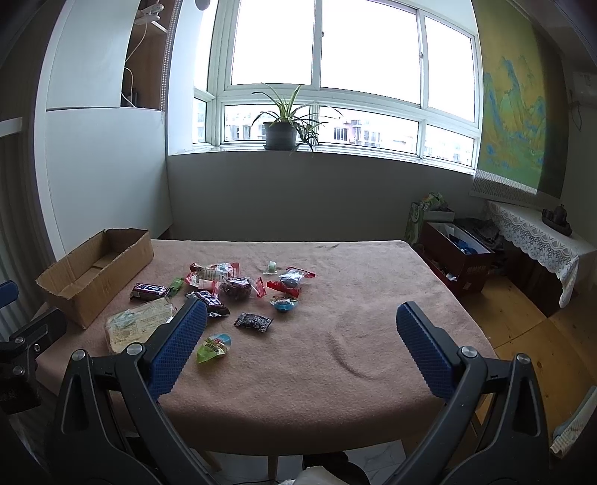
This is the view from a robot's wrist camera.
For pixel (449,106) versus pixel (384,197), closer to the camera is pixel (384,197).
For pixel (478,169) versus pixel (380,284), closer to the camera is pixel (380,284).
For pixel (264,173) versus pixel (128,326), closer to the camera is pixel (128,326).
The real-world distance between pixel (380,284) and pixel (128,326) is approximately 41cm.
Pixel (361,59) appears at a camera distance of 134cm.
